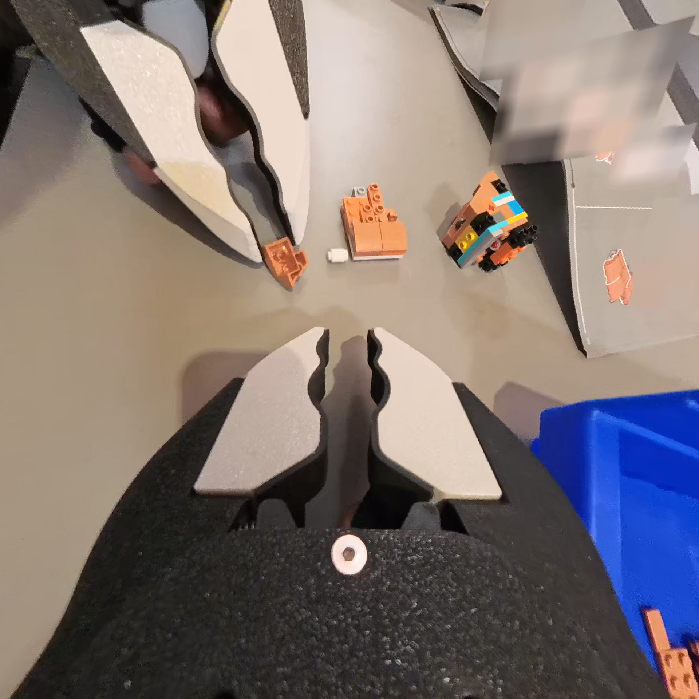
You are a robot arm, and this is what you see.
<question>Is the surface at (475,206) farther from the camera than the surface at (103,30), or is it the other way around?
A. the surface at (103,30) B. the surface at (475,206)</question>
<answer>B.</answer>
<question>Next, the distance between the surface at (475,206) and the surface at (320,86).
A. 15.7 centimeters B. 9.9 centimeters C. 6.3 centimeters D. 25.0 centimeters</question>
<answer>A.</answer>
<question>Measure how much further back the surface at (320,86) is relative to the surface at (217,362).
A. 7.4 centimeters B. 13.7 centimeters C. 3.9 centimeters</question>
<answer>A.</answer>
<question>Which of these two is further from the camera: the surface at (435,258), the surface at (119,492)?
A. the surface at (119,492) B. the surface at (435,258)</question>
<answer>B.</answer>
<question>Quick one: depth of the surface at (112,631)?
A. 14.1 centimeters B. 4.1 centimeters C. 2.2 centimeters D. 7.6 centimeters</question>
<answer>B.</answer>
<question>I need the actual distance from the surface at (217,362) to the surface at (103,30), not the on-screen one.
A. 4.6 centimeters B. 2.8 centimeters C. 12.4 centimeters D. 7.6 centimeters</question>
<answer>C.</answer>
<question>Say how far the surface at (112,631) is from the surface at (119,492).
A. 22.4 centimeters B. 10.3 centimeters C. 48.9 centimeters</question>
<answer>B.</answer>
